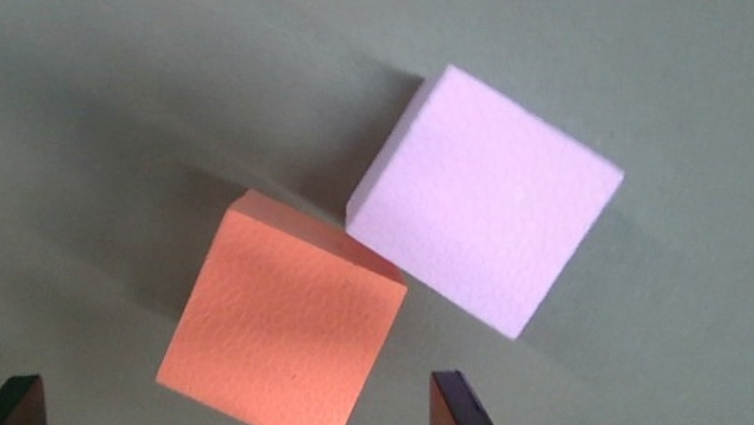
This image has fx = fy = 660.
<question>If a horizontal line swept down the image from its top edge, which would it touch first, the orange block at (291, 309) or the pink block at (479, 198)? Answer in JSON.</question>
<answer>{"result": "the pink block"}</answer>
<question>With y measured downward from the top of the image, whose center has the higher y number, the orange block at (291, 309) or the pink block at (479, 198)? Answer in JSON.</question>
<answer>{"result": "the orange block"}</answer>
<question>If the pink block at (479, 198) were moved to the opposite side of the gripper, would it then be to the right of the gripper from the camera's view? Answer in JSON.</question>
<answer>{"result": "no"}</answer>
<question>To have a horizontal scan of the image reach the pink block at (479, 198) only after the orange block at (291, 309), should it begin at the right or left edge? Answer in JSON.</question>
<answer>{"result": "left"}</answer>
